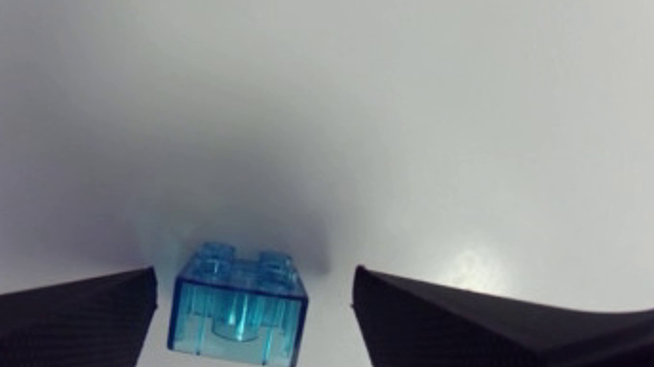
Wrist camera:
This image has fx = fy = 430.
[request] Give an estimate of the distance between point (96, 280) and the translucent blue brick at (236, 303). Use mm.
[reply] roughly 33 mm
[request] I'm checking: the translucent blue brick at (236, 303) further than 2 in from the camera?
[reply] yep
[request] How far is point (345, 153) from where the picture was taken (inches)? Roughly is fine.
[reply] roughly 5 in
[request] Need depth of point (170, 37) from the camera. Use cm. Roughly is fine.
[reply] roughly 12 cm
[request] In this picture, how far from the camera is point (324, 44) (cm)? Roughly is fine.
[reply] roughly 13 cm
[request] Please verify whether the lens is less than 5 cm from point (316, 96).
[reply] nope
